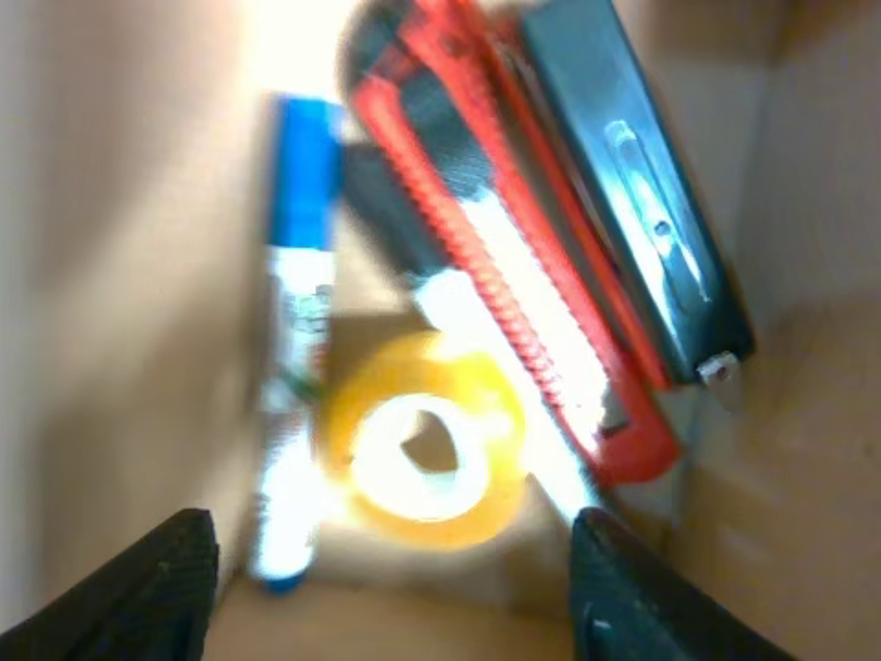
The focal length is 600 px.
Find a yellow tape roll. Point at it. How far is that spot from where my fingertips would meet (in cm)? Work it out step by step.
Where the fingertips would meet: at (376, 542), depth ≈ 9.5 cm
Yellow tape roll: at (428, 375), depth ≈ 16.0 cm
Forward = object depth - fingertip depth = 16.0 - 9.5 = 6.5 cm
Right of the fingertips ≈ 1.3 cm
Down from the fingertips ≈ -2.2 cm
Distance = sqrt(forward^2 + right^2 + down^2) = sqrt(6.5^2 + 1.3^2 + (-2.2)^2) = 7.0 cm
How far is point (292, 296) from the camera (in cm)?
17.0
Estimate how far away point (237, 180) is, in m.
0.174
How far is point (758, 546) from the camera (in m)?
0.136
